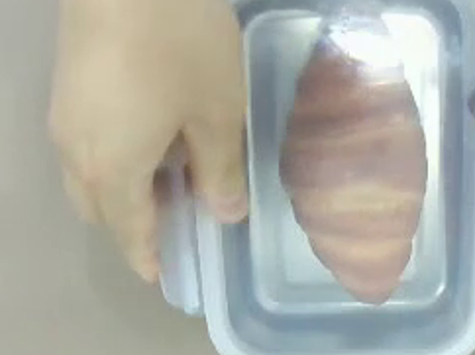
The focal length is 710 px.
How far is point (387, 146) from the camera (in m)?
0.310
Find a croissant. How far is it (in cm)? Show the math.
Position in the image: (354, 155)
Edge pixels: (331, 271), (377, 62)
Span in the image = √((377 − 331)² + (271 − 62)²) = 214 px
True span ≈ 10.2 cm
Distance from the camera = focal length × true span ÷ span in the image = 710 × 10.2 ÷ 214 = 33.8 cm
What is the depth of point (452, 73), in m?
0.311
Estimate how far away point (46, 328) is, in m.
0.401
